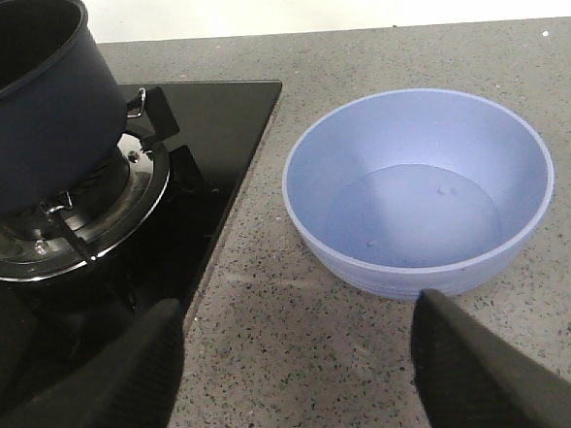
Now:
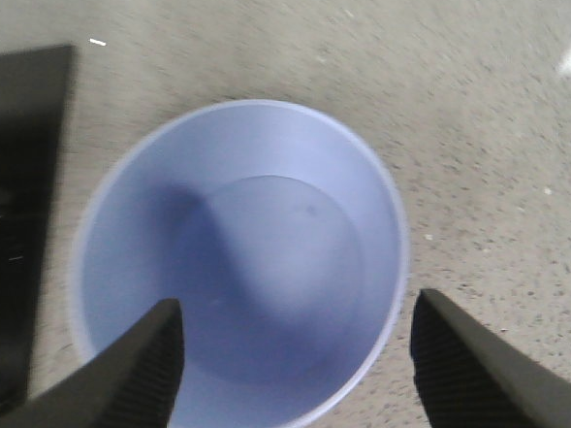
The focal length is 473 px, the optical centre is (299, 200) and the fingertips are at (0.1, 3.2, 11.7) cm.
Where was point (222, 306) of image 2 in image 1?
[377, 244]
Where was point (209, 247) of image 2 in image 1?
[368, 209]
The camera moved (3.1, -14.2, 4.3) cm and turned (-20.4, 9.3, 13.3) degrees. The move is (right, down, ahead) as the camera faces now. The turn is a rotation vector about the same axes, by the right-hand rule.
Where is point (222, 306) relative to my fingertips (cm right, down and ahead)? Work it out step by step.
Match in image 1: (377, 244)
Lens distortion: small
Without the rotation = (377, 244) rotated by (20.4, -9.3, -13.3) degrees = (289, 63)
Shift in y = 63 - 306 = -243 px
Pixels from centre = 63 - 200 = -137 px
Depth = (focal length * move down - pixels from centre * move ahead) / shift = (473 * (-14.2) - (-137) * 4.3) / (-243) = (-6716.6 - (-589.1)) / (-243) = -6127.5 / (-243) = 25.2 cm
Right of the camera = (x - centre x) * depth / focal length = (222 - 299) * 25.2 / 473 = -4.1 cm
Down from the camera = (y - centre y) * depth / focal length = (306 - 200) * 25.2 / 473 = 5.6 cm
Offset = (right, down, depth) - fingertips = (-4.1, 5.6, 25.2) - (0.1, 3.2, 11.7) = (-4.2, 2.4, 13.5) cm
Between the fingers? no
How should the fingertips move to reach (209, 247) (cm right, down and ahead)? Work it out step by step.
Match in image 1: (368, 209)
Lens distortion: small
Without the rotation = (368, 209) rotated by (20.4, -9.3, -13.3) degrees = (272, 28)
Shift in y = 28 - 247 = -219 px
Pixels from centre = 28 - 200 = -172 px
Depth = (focal length * move down - pixels from centre * move ahead) / shift = (473 * (-14.2) - (-172) * 4.3) / (-219) = (-6716.6 - (-739.6)) / (-219) = -5977 / (-219) = 27.3 cm
Right of the camera = (x - centre x) * depth / focal length = (209 - 299) * 27.3 / 473 = -5.2 cm
Down from the camera = (y - centre y) * depth / focal length = (247 - 200) * 27.3 / 473 = 2.7 cm
Offset = (right, down, depth) - fingertips = (-5.2, 2.7, 27.3) - (0.1, 3.2, 11.7) = (-5.3, -0.5, 15.6) cm
Between the fingers? no
